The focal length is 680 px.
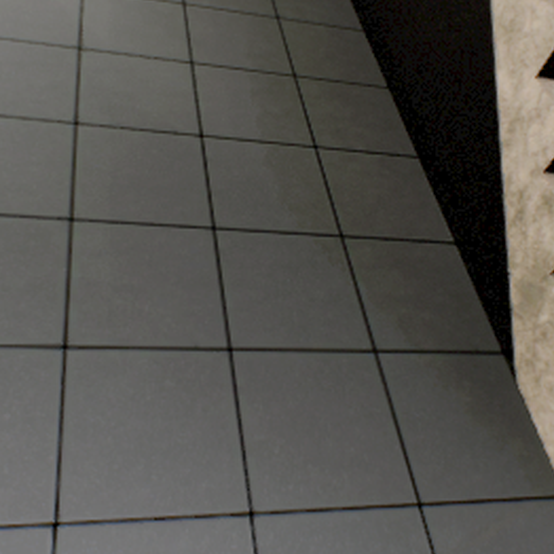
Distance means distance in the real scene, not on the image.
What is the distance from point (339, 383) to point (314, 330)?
0.20 meters

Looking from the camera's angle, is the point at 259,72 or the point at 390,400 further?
the point at 259,72

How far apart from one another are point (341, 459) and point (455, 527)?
1.19ft

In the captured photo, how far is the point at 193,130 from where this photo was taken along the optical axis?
8.96 ft

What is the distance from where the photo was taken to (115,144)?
101 inches

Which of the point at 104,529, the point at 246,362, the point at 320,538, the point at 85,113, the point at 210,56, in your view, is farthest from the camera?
the point at 210,56

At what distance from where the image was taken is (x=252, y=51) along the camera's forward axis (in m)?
3.20

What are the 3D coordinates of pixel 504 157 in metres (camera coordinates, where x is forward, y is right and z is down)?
(2.47, 0.82, -0.45)

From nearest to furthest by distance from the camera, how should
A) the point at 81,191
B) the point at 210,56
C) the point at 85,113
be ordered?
the point at 81,191
the point at 85,113
the point at 210,56

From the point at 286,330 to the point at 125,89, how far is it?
128 cm

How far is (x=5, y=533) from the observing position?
1.66m

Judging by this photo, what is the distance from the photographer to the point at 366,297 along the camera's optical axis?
8.02 feet

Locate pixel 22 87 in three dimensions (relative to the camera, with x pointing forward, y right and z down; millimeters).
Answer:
(2601, -1024, -765)

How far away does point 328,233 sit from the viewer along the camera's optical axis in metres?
2.59

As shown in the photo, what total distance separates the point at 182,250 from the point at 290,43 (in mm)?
1536

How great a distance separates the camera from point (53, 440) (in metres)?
1.82

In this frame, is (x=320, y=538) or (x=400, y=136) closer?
(x=320, y=538)

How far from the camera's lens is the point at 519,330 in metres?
2.39

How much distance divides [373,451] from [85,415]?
0.85 metres

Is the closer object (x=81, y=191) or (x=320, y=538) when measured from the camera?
(x=320, y=538)

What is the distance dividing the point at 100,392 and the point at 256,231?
2.80ft

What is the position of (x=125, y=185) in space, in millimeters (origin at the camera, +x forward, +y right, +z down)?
(2444, -561, -348)

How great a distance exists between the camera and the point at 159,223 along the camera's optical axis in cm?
238
